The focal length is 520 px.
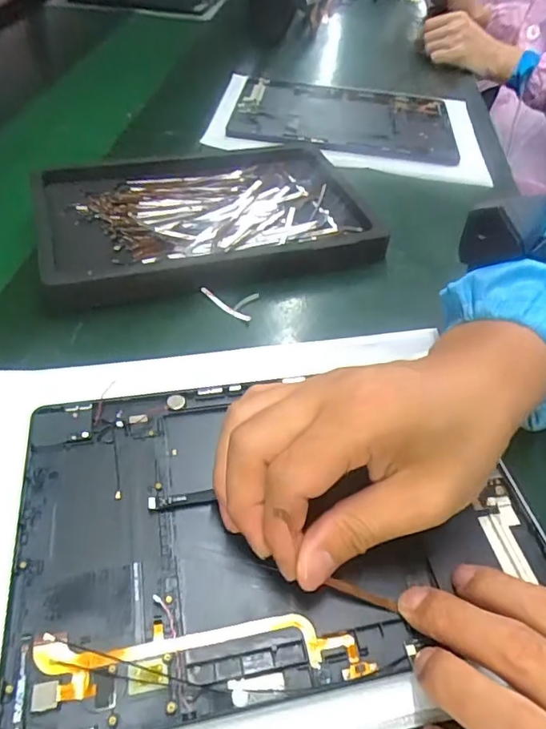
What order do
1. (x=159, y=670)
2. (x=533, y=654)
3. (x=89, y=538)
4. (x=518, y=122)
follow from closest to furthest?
1. (x=533, y=654)
2. (x=159, y=670)
3. (x=89, y=538)
4. (x=518, y=122)

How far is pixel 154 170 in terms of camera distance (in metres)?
0.425

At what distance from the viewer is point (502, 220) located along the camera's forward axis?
0.860ft

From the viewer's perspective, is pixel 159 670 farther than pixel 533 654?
Yes

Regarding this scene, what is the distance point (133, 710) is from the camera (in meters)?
0.190

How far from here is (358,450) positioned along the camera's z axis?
202 millimetres

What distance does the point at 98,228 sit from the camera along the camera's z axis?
37.0 cm

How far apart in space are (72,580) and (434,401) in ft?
0.556

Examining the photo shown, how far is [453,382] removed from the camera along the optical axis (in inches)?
8.88

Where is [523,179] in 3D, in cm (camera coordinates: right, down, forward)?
(40.3, -29.7, 83.3)

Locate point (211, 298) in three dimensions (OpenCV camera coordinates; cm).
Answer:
(-4.2, -4.5, 35.1)

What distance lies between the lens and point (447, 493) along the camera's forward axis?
21.2cm

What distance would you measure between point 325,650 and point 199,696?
2.03 inches

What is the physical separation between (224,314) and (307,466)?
0.552ft

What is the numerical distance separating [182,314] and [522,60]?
0.674 metres

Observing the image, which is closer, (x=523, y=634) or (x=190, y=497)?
(x=523, y=634)

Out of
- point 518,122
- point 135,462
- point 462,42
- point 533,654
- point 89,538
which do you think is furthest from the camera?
point 518,122

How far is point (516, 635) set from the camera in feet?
0.590

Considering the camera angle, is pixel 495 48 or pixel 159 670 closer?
pixel 159 670

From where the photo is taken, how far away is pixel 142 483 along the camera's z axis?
25.4 cm

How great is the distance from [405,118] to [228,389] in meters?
0.451

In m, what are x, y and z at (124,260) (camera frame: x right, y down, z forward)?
(-0.100, -0.070, 0.348)

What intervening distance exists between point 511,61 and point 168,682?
86.0 centimetres
